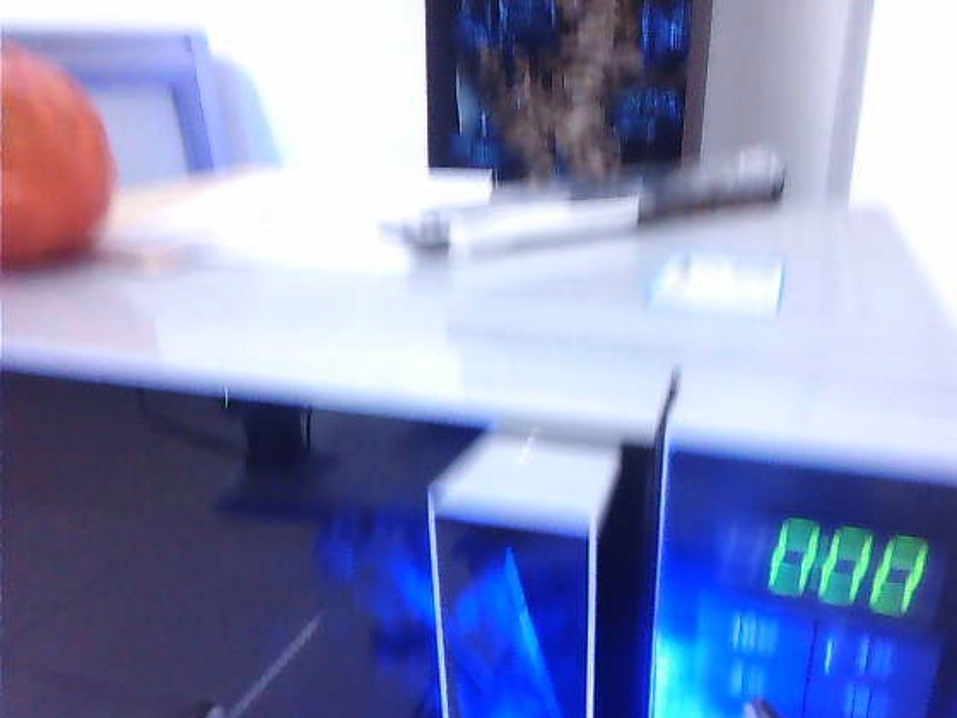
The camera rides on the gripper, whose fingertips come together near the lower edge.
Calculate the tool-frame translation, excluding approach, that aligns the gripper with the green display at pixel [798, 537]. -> right by 6.3 centimeters / down by 3.8 centimeters
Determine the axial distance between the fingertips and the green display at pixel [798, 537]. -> 7.7 centimeters
